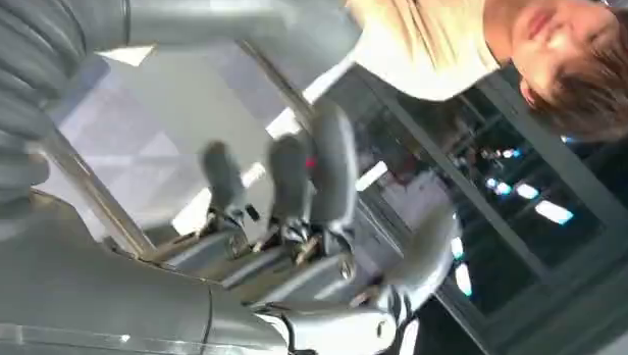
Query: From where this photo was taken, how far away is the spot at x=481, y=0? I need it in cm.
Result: 75.8 cm
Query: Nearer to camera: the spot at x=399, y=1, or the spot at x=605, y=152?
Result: the spot at x=399, y=1
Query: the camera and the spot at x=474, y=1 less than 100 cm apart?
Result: yes
